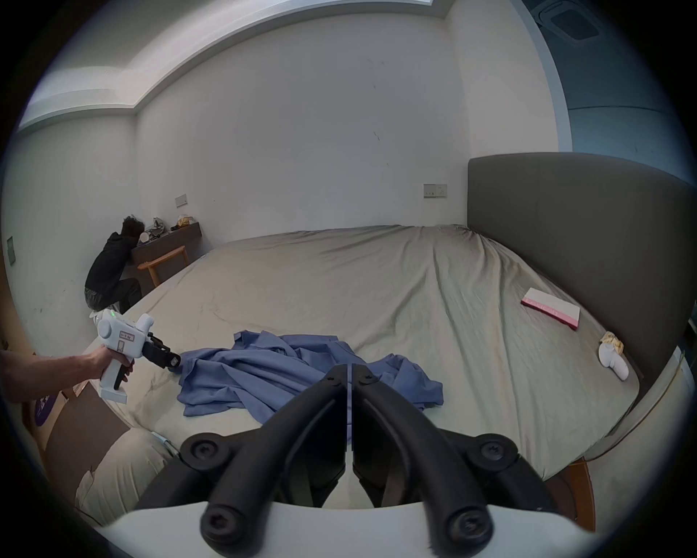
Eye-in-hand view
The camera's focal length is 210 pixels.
Prompt: Estimate how far pixel column 281, row 116 lies from pixel column 360, row 407 in the physical scene. Use a full sentence.
Response: The direct distance between pixel column 360, row 407 and pixel column 281, row 116 works out to 5.5 ft.

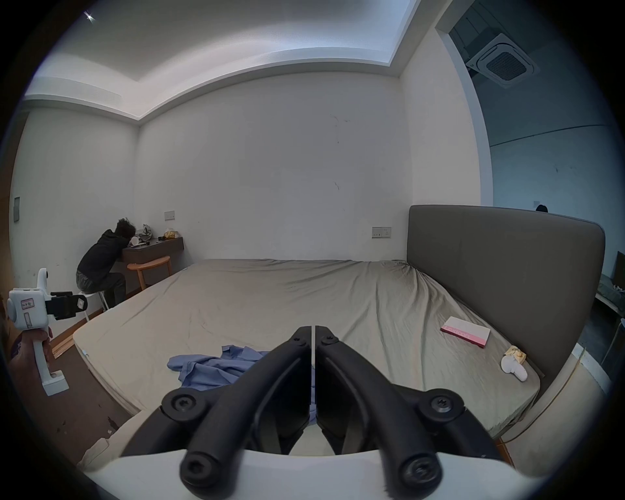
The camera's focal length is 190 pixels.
Prompt: Estimate how far pixel column 391, row 230 lies from pixel column 410, row 209 in the physical scene. Use a full sentence.
Response: The direct distance between pixel column 410, row 209 and pixel column 391, row 230 works out to 0.8 ft.

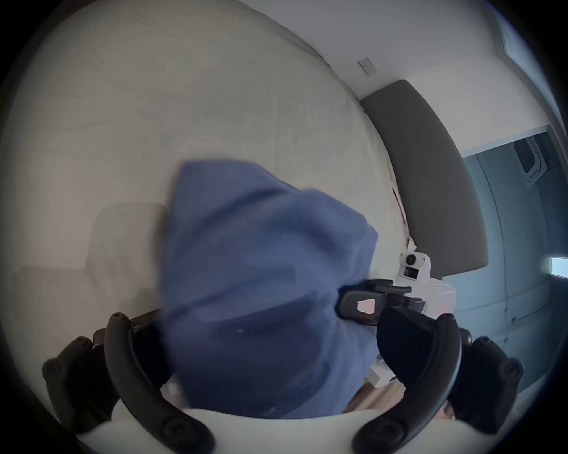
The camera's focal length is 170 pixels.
Prompt: Estimate how far pixel column 182, row 150 lies from pixel column 383, row 181 in the physical scene. Use a full sentence.
Response: The direct distance between pixel column 383, row 181 and pixel column 182, row 150 works out to 2.1 ft.

